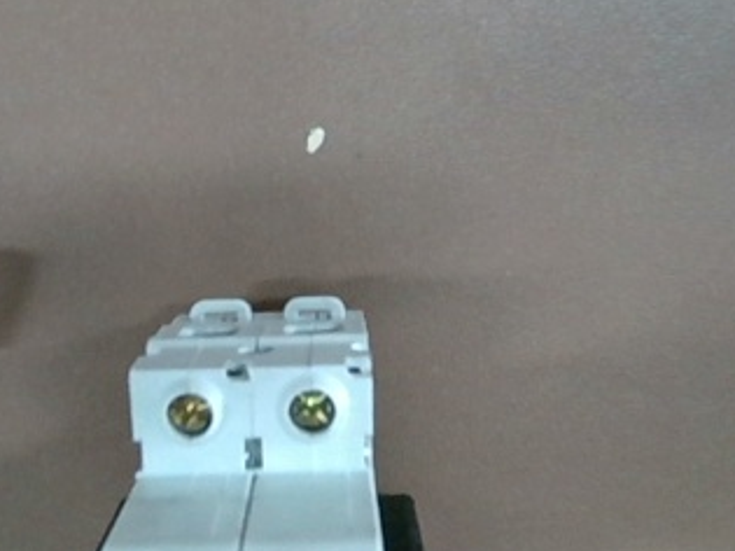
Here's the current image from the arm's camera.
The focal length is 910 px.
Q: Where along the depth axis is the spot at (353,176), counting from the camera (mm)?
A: It's roughly 180 millimeters from the lens.
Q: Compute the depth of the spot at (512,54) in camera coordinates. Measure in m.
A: The camera is 0.176 meters from the spot at (512,54).
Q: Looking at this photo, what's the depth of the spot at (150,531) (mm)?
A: It's roughly 129 millimeters from the lens.
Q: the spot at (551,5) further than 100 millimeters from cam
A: yes
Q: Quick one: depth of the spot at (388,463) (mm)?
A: Roughly 192 millimeters from the viewpoint.
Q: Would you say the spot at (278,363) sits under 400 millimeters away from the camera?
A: yes
